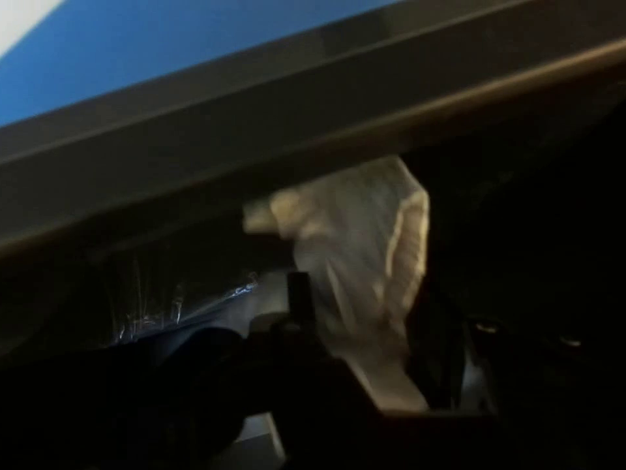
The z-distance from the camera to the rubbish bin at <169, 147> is 9.0 cm.
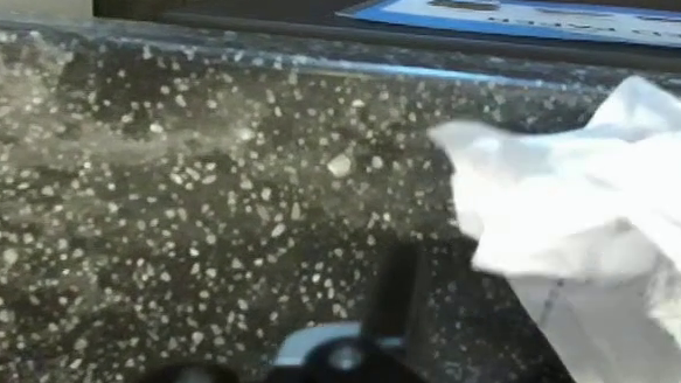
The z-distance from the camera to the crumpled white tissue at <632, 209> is 15.3 cm.
